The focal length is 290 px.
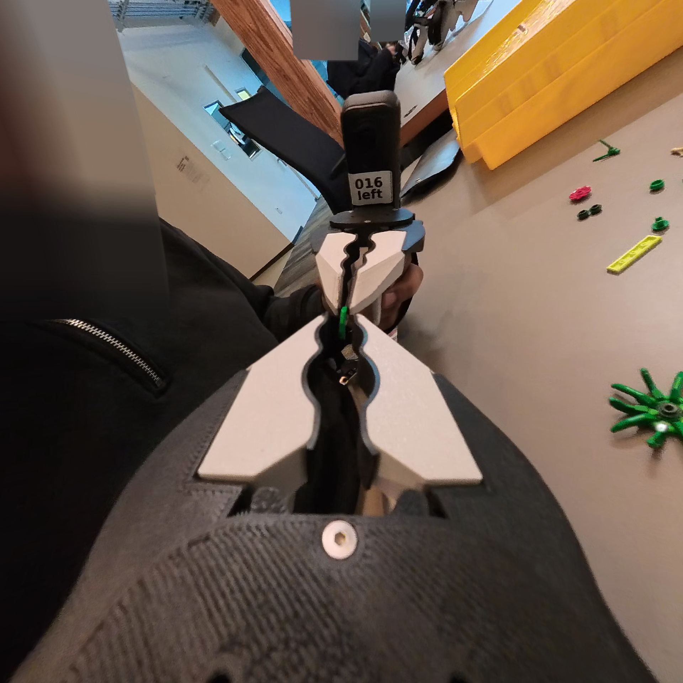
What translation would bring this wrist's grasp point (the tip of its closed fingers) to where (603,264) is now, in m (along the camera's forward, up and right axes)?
(0.055, 0.042, 0.190)

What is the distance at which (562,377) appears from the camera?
182 millimetres

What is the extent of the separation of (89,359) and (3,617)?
14.5cm

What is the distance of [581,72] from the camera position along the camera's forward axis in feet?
0.99

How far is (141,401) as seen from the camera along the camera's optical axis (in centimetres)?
22.1

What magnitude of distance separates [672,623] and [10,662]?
0.960ft

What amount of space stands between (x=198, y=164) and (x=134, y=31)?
63.50 inches

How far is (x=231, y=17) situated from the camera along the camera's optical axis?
1.34 meters

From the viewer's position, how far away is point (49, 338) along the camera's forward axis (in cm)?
20.5

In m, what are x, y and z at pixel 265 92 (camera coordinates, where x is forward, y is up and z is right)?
(1.173, 1.019, -0.312)

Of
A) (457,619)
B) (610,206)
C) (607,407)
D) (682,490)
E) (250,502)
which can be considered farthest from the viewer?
(610,206)

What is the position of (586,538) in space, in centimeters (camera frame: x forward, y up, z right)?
(13.4, -9.2, 11.5)

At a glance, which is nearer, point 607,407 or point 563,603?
point 563,603

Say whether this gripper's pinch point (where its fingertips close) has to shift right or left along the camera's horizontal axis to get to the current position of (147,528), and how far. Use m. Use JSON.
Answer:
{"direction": "left", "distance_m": 0.037}

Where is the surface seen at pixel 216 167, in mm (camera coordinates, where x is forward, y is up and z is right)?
(3514, 2135, -1533)

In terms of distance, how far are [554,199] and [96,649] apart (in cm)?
38.4

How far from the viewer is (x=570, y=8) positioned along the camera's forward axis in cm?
26.5

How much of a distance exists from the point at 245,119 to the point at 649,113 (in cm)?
108.4

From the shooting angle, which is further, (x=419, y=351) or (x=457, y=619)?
(x=419, y=351)

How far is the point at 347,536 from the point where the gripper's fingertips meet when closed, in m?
0.11

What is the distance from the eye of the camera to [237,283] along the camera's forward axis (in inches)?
16.22

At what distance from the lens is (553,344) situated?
7.79 inches

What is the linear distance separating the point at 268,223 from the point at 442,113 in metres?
3.79

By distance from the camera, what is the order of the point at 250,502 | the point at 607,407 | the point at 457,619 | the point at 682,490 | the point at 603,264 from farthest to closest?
the point at 603,264
the point at 607,407
the point at 682,490
the point at 250,502
the point at 457,619

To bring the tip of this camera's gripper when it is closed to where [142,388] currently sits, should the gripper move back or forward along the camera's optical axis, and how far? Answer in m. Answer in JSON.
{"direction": "forward", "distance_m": 0.074}

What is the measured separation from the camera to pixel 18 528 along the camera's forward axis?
0.511ft

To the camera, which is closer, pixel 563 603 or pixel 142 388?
pixel 563 603
